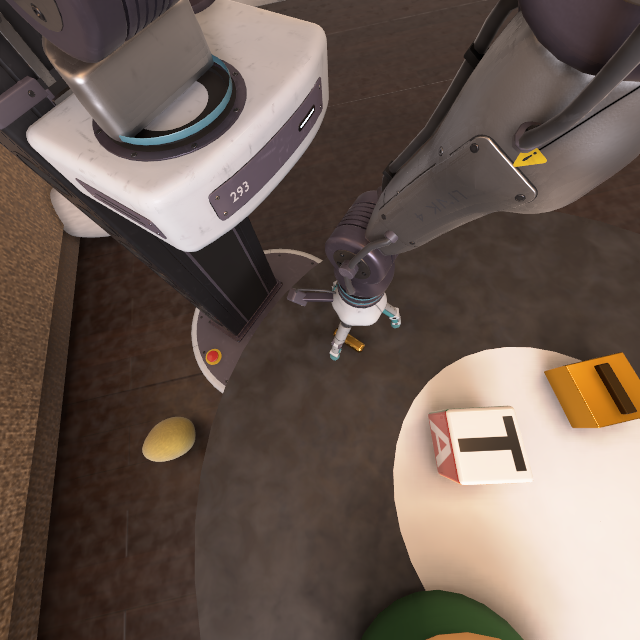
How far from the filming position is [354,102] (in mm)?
1552

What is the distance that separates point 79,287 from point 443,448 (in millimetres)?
1527

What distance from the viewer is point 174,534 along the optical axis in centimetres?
90.1

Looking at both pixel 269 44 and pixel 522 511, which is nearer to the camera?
pixel 269 44

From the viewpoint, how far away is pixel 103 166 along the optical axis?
0.796 ft

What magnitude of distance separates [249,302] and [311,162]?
965mm

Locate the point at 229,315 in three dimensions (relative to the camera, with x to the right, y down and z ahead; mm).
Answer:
(-237, -12, 751)

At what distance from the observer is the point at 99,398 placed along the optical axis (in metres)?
1.073

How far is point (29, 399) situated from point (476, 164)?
1285mm

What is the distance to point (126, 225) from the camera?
0.400m

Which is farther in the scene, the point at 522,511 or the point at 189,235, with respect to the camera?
the point at 522,511

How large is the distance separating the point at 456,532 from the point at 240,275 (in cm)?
63.6

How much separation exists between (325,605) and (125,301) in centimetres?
125.9

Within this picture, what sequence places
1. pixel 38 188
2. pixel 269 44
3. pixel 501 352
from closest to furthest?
pixel 269 44 < pixel 501 352 < pixel 38 188

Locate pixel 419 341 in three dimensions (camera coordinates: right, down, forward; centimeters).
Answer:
(17.5, 3.8, 50.5)

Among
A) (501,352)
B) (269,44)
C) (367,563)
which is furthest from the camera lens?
(501,352)

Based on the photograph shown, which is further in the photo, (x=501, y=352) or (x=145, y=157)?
(x=501, y=352)

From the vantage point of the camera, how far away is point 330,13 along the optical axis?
1.871 meters

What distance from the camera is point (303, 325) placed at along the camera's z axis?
53.1cm

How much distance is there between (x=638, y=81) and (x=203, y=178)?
0.826 feet

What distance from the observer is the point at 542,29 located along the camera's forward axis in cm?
7.9

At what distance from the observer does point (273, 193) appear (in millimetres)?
1365

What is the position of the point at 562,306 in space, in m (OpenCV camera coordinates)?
(0.430, -0.024, 0.509)
